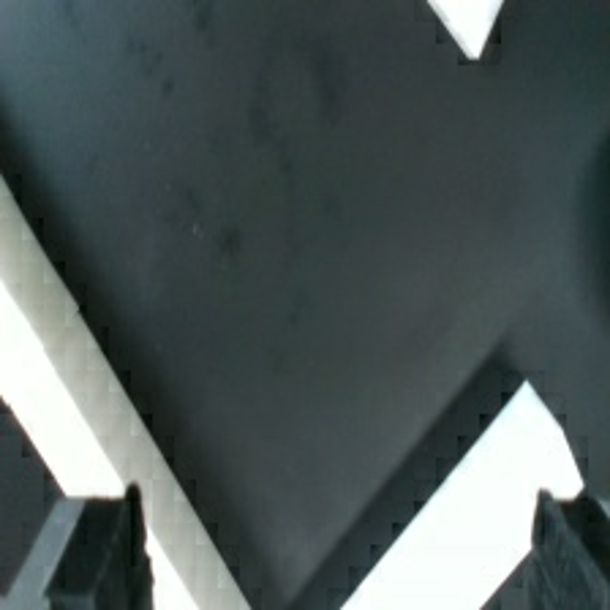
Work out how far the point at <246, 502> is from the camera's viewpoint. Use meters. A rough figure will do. 0.22m
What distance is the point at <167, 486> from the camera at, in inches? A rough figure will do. 8in
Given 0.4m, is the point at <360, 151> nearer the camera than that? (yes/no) yes
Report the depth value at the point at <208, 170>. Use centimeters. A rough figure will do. 19cm
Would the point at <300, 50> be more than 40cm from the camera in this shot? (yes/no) no
